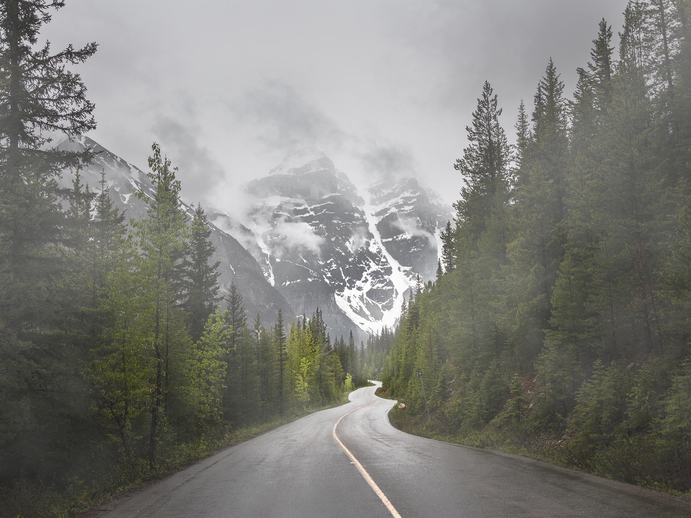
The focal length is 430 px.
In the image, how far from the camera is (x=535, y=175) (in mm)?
23007

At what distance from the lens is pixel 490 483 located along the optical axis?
29.8 ft

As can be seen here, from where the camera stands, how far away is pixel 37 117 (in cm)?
1377

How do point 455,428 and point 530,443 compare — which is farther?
point 455,428

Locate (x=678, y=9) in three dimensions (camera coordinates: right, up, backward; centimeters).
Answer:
(1520, 1140, -1980)

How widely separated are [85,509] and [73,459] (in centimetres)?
610

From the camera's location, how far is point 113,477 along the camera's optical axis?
12.9 meters

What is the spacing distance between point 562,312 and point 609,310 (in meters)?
1.75

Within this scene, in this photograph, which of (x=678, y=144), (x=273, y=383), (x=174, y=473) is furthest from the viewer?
(x=273, y=383)

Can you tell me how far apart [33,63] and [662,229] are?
22168mm

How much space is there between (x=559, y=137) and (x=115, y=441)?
27.0 m

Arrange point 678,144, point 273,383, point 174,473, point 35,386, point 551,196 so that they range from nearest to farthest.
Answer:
point 35,386 → point 174,473 → point 678,144 → point 551,196 → point 273,383

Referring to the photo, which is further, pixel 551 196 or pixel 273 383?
pixel 273 383

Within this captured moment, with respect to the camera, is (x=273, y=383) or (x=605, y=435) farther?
(x=273, y=383)

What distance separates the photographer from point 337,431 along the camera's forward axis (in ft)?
81.3

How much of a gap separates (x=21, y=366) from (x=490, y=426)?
18.4 meters

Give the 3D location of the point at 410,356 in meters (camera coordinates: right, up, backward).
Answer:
(10.32, -15.40, -67.91)

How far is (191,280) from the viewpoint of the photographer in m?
37.3

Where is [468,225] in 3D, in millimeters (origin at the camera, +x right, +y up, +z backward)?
(9691, 2606, -33924)

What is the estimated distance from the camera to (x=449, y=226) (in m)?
49.3

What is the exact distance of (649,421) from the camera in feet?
35.9

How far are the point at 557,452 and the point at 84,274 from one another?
17071 millimetres

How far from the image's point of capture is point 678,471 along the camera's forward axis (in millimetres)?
8265
